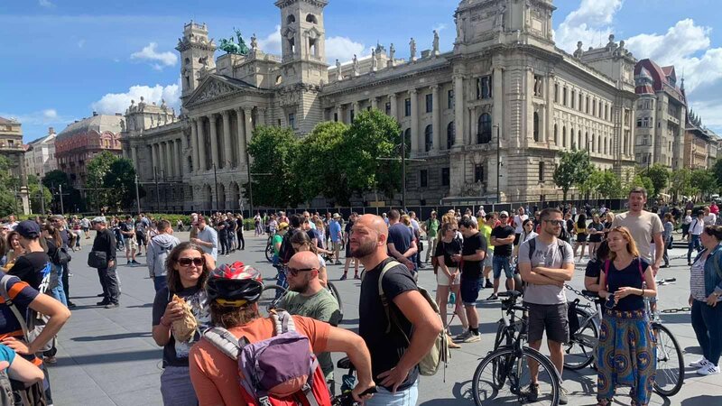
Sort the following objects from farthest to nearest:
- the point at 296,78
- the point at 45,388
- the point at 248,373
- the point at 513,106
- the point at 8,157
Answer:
the point at 8,157
the point at 296,78
the point at 513,106
the point at 45,388
the point at 248,373

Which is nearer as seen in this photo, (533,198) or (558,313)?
(558,313)

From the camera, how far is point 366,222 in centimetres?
277

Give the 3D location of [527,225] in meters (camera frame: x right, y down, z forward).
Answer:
(4.15, 0.55, 10.62)

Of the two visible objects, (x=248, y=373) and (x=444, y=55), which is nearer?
(x=248, y=373)

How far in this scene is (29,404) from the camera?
3172 mm

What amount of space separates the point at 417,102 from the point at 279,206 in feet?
66.0

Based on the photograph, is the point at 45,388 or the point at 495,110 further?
the point at 495,110

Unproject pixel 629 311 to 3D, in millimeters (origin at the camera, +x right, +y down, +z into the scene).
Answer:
(2611, 1058, 4145)

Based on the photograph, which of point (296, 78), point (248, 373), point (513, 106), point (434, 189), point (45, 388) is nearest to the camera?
point (248, 373)

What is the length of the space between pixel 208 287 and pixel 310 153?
135 ft

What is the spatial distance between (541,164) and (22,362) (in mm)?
43847

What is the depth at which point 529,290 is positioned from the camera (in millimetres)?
4547

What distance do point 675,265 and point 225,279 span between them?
1535cm

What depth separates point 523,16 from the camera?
38.8 m

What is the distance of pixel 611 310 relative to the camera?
4246 mm

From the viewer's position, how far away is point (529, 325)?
14.9ft

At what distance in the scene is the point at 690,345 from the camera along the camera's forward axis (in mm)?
6020

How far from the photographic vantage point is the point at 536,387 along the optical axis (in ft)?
14.7

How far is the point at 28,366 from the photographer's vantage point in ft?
9.11

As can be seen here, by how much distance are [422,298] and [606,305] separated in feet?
9.07

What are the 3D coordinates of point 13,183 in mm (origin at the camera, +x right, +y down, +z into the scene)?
(-48300, -2694, 59156)

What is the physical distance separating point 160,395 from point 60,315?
2307 millimetres
